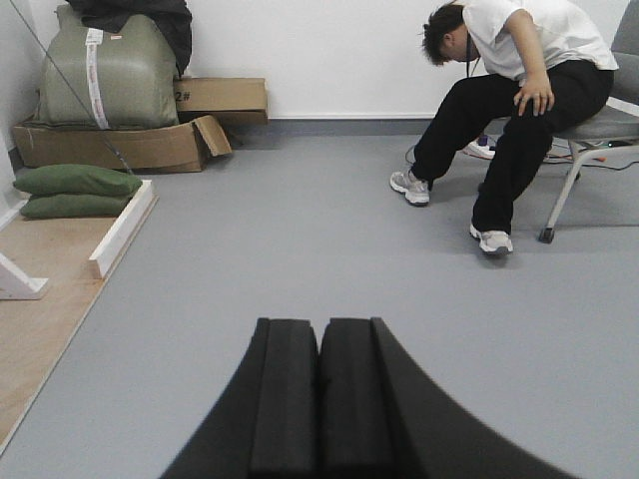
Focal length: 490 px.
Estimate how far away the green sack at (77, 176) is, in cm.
208.2
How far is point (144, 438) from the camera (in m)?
1.16
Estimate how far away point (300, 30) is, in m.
2.74
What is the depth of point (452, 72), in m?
2.86
